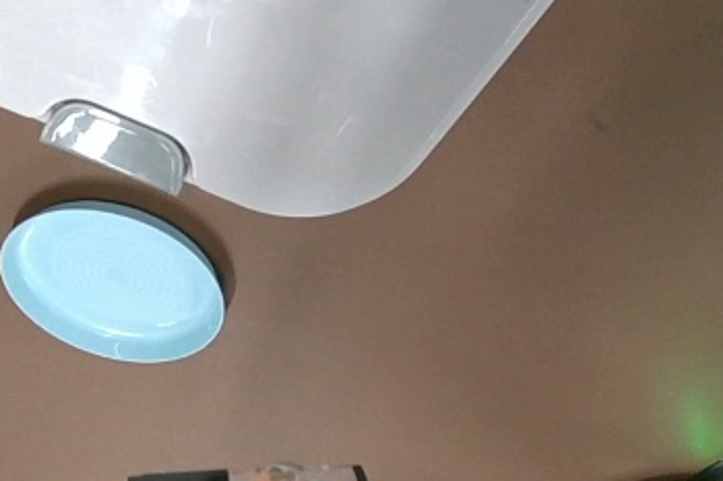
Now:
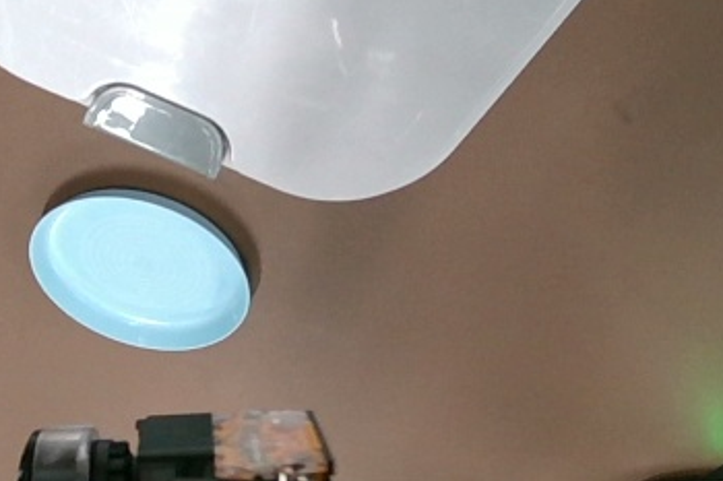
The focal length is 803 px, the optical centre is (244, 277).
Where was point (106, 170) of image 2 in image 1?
[74, 182]
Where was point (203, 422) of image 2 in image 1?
moved
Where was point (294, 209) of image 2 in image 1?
[267, 220]
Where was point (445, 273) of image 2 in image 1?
[421, 282]
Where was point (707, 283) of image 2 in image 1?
[684, 290]
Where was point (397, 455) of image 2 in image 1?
[378, 463]
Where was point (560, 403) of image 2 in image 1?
[540, 410]
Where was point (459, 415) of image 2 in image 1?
[439, 424]
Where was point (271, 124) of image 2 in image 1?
[233, 140]
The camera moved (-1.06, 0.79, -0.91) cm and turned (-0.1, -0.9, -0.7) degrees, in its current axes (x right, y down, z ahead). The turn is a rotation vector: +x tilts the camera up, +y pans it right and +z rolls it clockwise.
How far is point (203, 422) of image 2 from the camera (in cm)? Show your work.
In image 1: it moved, so can't triangulate
Depth ≈ 34.0 cm
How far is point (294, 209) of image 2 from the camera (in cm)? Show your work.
In image 1: (267, 220)
Lens distortion: small
With the camera's turn undone = (267, 220) rotated by (0.1, 0.9, 0.7) degrees = (280, 219)
Parallax in x = 280 − 294 = -14 px
Pixels from centre = 280 − 244 = 36 px
Depth = (focal length × move right − pixels from centre × move ahead) ÷ parallax = (803 × (-1.06) − 36 × (-0.91)) ÷ (-14) = (-851.18 − (-32.76)) ÷ (-14) = -818.42 ÷ (-14) = 58.5 cm
